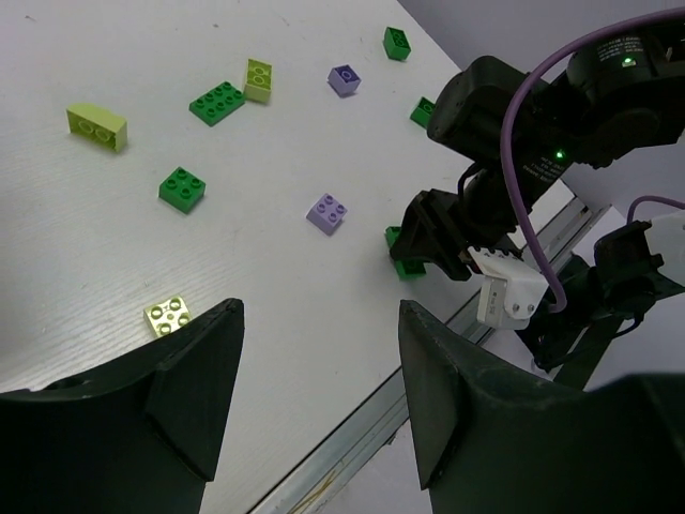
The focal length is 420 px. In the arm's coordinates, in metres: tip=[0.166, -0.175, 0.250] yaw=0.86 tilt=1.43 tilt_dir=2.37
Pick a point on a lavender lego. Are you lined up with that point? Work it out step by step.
Lavender lego: pixel (326, 213)
Where the gripper would land, going straight down: (209, 420)
Error right in the picture ≈ 0.088 m
Error up in the picture ≈ 0.218 m
Picture right, in the arm's axes = (cos(yaw), sin(yaw)) = (cos(0.86), sin(0.86)) = (0.652, 0.758)
Picture up, in the arm's axes = (-sin(yaw), cos(yaw)) = (-0.758, 0.652)
Move = error right * picture right + error up * picture up = 0.088 * (0.652, 0.758) + 0.218 * (-0.758, 0.652) = (-0.108, 0.209) m
Goal = tip + move = (0.166, -0.175) + (-0.108, 0.209) = (0.058, 0.034) m
Distance to move = sqrt((-0.108)^2 + 0.209^2) = 0.235 m
Lined up (within 0.02 m)? 0.235 >= 0.02, so no
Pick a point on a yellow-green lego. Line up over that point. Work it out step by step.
Yellow-green lego: pixel (91, 122)
Where the gripper would land, going straight down: (209, 420)
Error right in the picture ≈ -0.154 m
Error up in the picture ≈ 0.245 m
Picture right, in the arm's axes = (cos(yaw), sin(yaw)) = (cos(0.86), sin(0.86)) = (0.652, 0.758)
Picture up, in the arm's axes = (-sin(yaw), cos(yaw)) = (-0.758, 0.652)
Move = error right * picture right + error up * picture up = -0.154 * (0.652, 0.758) + 0.245 * (-0.758, 0.652) = (-0.286, 0.043) m
Goal = tip + move = (0.166, -0.175) + (-0.286, 0.043) = (-0.120, -0.132) m
Distance to move = sqrt((-0.286)^2 + 0.043^2) = 0.289 m
Lined up to begin with (within 0.02 m)? 0.289 >= 0.02, so no
